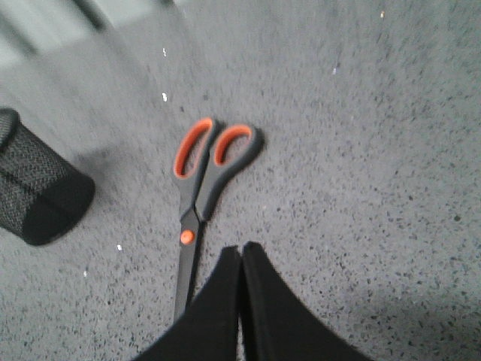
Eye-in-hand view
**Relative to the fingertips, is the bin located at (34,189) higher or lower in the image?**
Higher.

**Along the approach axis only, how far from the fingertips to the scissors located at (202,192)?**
About 16.3 centimeters.

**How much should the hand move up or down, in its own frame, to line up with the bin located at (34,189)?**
Down 5.2 centimeters.

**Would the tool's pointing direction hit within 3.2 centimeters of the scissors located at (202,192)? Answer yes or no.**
No.

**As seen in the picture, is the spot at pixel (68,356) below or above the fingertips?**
Below.

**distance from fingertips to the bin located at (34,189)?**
About 26.5 centimeters.

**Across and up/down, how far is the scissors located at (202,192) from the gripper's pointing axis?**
Left 3.0 centimeters / down 4.3 centimeters.

